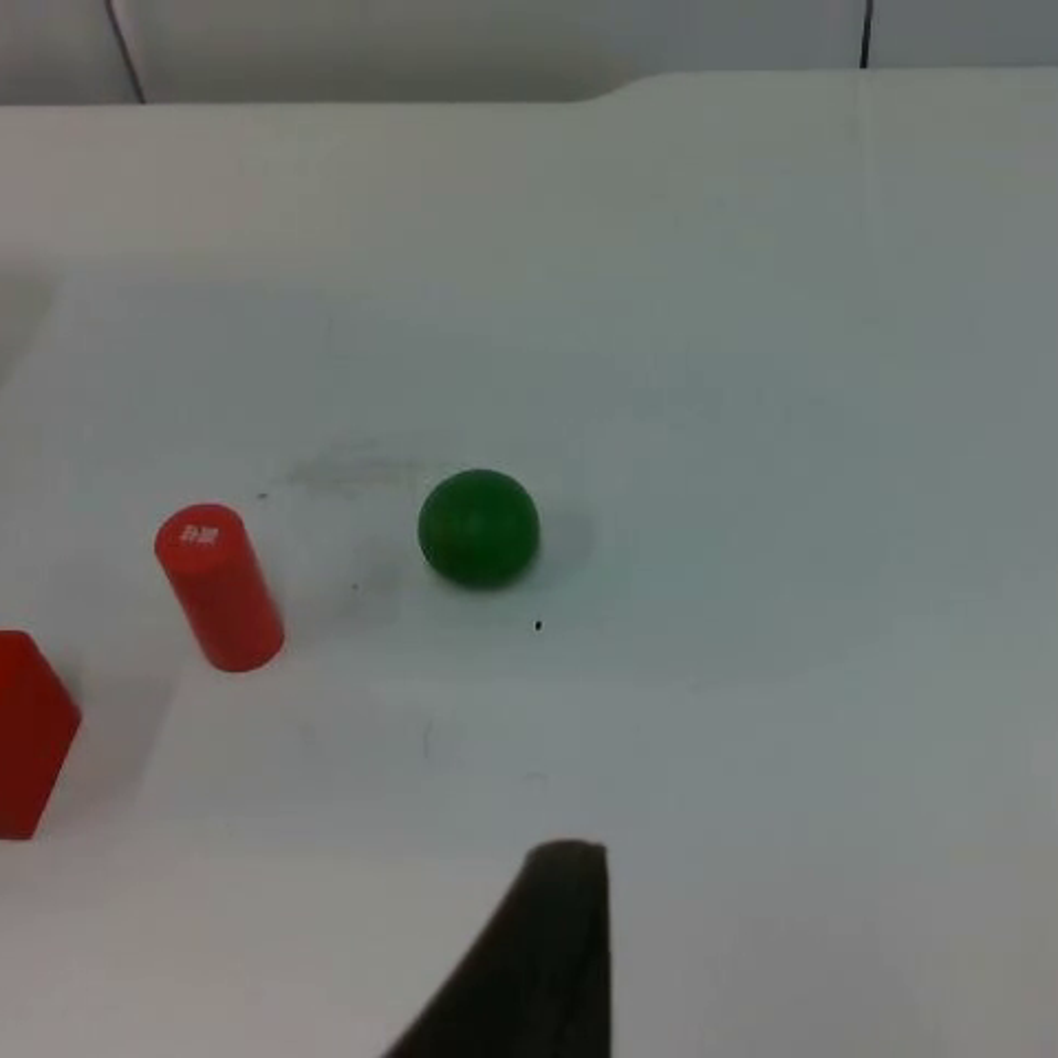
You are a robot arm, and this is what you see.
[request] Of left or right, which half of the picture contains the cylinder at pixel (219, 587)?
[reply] left
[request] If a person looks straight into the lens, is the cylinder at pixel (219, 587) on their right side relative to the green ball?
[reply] yes
